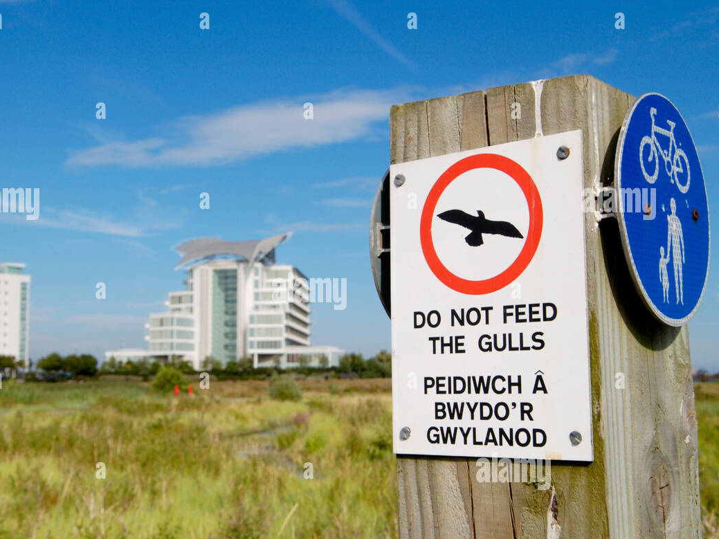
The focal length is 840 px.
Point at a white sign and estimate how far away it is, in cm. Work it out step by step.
Pixel: (490, 303)
Edges: (490, 147), (493, 454)
Apparent span = √((493 − 490)² + (454 − 147)²) = 307 px
True span ≈ 20.7 cm
Distance = focal length × true span / apparent span = 840 × 20.7 / 307 = 56.6 cm
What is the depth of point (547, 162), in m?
0.56
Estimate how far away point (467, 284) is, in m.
0.58
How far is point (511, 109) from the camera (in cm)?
57.7
